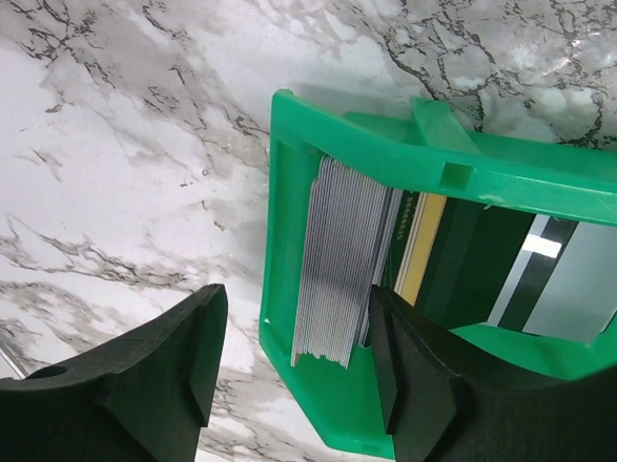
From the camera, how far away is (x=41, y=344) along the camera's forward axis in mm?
274

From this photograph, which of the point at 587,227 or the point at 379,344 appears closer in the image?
the point at 379,344

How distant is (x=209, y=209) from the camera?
0.206 m

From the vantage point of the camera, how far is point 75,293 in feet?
0.809

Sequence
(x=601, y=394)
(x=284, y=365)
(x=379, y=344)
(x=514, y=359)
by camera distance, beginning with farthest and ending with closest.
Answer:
1. (x=514, y=359)
2. (x=284, y=365)
3. (x=379, y=344)
4. (x=601, y=394)

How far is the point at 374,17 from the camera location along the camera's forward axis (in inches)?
6.11

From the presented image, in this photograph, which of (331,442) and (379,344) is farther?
(331,442)

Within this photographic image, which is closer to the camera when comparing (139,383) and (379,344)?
(139,383)

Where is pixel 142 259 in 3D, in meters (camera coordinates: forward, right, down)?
(0.227, -0.091, 0.016)

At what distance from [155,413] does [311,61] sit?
0.452 feet

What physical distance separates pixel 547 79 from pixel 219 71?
0.130 metres

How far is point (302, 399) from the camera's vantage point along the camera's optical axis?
0.557ft

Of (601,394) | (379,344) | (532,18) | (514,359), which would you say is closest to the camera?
(601,394)

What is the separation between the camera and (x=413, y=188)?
0.101 metres

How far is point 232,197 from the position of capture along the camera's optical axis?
0.200 meters

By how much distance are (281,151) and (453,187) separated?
68 millimetres

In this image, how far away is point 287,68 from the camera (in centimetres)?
16.9

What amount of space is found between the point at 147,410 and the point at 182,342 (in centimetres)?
2.2

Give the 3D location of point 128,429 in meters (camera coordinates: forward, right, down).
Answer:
(0.071, -0.031, 0.035)

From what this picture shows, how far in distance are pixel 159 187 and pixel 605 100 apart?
0.196 m

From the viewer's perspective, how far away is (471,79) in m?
0.160

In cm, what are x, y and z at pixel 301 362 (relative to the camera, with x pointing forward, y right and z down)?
(17.4, -0.3, 5.6)

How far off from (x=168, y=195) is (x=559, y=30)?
0.179m
